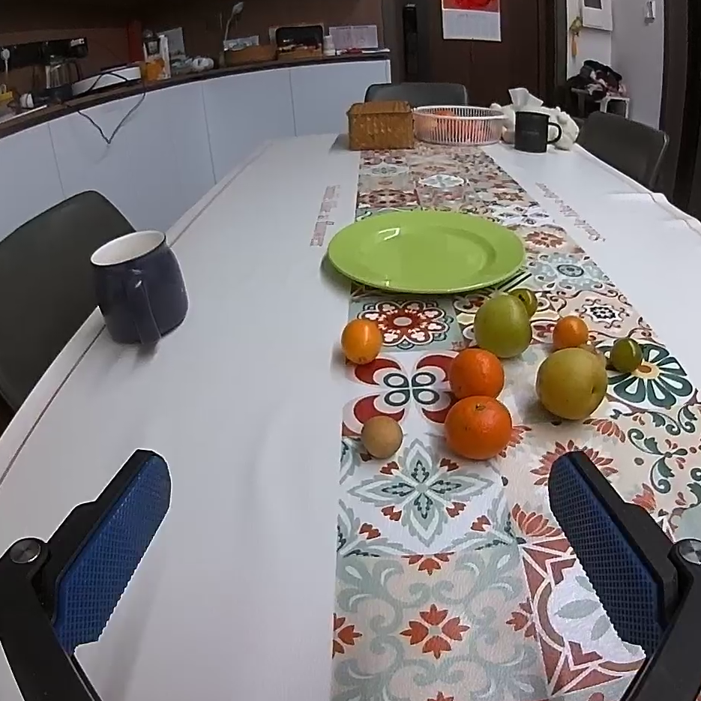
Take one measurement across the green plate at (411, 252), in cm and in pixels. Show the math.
Real size ≈ 21.8 cm
Opposite edges: (328, 248), (524, 256)
Size in pixels = √((524 - 328)² + (256 - 248)²) = 196 px
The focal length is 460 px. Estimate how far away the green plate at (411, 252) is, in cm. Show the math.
Depth = focal length × real size / size in pixels = 460 × 21.8 / 196 = 51.2 cm
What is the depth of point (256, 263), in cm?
54.5
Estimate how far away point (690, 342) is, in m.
0.358
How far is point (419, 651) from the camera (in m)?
0.177
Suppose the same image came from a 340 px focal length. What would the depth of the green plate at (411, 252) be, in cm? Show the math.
Depth = focal length × real size / size in pixels = 340 × 21.8 / 196 = 37.8 cm
